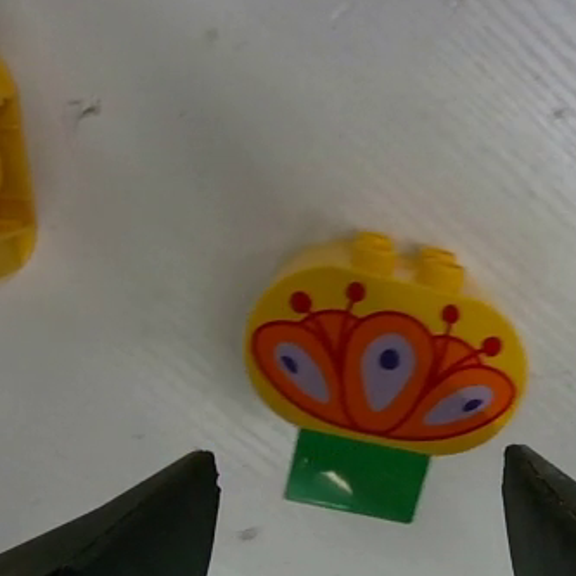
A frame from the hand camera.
1. Trimming the image from the top edge downward, which of the small green brick at <355, 471> or the round yellow brick at <384, 358> stays visible longer?
the small green brick
2. If your eyes travel down the frame, which of the round yellow brick at <384, 358> or the small green brick at <355, 471> is the final one they meet?
the small green brick
3. To group a napkin with the round yellow brick at <384, 358>, which side of the photo, left or right, should it be placed on?
right
